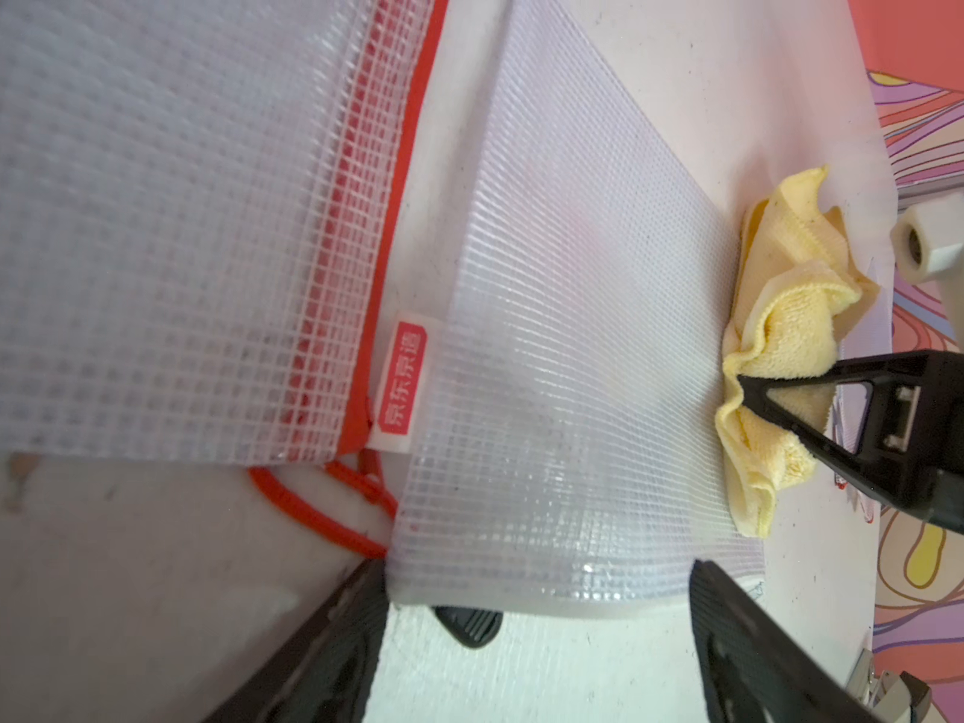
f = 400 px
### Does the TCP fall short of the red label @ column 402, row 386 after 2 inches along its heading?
Nope

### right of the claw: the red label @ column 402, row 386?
Nope

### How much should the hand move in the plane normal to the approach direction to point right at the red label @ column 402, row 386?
Left by 1.3 inches, up by 1.5 inches

